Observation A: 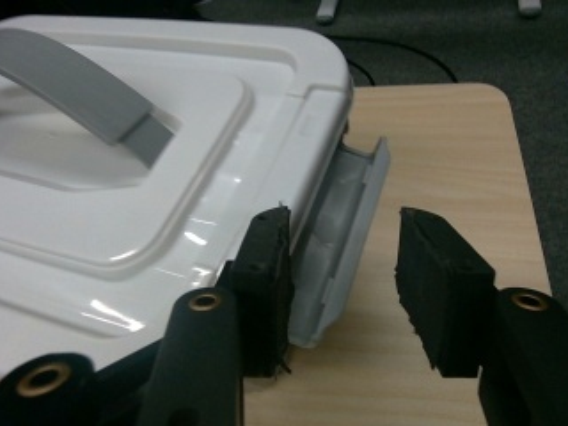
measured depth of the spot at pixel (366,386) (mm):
210
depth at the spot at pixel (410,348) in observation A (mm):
215
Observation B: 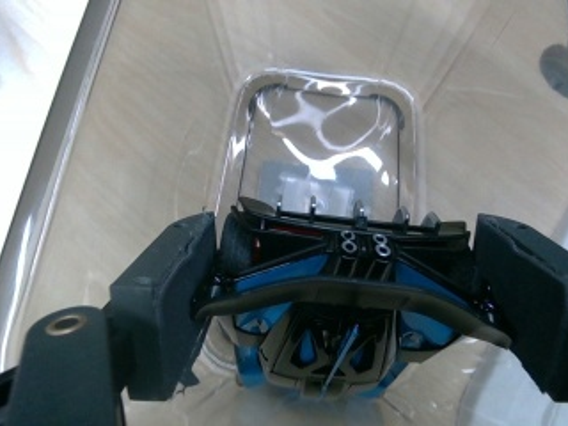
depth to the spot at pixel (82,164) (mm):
252
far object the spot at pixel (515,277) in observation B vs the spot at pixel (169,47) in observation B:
spot at pixel (169,47) in observation B
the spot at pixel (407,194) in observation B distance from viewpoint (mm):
241
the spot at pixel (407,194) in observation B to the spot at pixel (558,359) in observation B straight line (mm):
182
